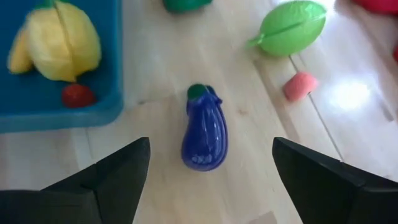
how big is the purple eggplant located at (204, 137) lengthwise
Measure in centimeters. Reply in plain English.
Tip to tip, the purple eggplant located at (204, 137) measures about 7.0 cm.
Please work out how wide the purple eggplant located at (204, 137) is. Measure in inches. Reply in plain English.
Width-wise, the purple eggplant located at (204, 137) comes in at 1.2 in.
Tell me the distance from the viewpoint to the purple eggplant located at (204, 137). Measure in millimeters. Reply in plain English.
From the lens, the purple eggplant located at (204, 137) is about 149 mm away.
